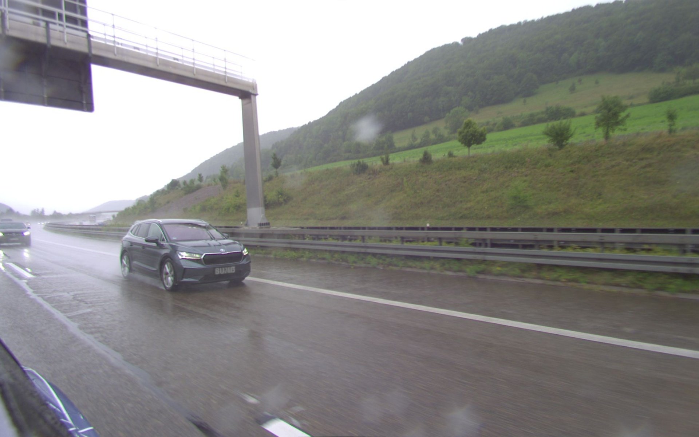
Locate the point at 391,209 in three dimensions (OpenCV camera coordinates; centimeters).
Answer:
(540, -90, 4144)

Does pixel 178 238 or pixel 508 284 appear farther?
pixel 178 238

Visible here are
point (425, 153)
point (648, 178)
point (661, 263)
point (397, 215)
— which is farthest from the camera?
point (425, 153)

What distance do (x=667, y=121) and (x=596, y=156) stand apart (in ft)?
21.5

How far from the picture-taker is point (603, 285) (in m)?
7.71

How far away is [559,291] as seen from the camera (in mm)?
8392

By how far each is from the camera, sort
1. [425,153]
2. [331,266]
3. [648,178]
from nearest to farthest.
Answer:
[331,266] < [648,178] < [425,153]

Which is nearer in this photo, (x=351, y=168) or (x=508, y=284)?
(x=508, y=284)

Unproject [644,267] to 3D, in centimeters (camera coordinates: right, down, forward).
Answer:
(605, 98, 732)

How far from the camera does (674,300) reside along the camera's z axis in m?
7.00

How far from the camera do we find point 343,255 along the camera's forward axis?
13.0 meters

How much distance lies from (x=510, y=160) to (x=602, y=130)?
9.21 m

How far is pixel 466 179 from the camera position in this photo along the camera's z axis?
41.4 m

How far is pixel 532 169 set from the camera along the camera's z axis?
37936 millimetres

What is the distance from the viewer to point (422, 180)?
145ft

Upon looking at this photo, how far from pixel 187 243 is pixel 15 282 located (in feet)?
14.7

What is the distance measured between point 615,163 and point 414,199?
19.0 m

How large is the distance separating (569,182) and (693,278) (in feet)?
95.2

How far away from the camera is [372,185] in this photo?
173ft

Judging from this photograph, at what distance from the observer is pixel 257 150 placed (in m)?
18.0

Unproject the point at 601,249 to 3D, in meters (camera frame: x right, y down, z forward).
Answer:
(5.84, 0.71, 8.24)

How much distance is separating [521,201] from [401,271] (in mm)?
24254

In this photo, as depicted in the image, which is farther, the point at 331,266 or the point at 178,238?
the point at 331,266
